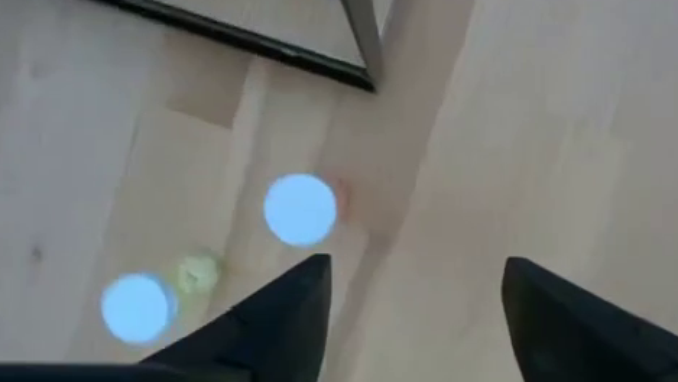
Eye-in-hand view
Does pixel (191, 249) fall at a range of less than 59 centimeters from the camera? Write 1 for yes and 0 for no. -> 1
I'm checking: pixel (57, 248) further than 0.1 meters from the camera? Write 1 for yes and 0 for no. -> 1
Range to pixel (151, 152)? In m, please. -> I'd estimate 0.247 meters.
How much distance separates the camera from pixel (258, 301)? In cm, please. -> Looks like 7.9 centimeters.
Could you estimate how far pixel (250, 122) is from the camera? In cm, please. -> Pixel (250, 122) sits about 23.9 centimeters away.
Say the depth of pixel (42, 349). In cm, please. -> Roughly 25.8 centimeters from the viewpoint.
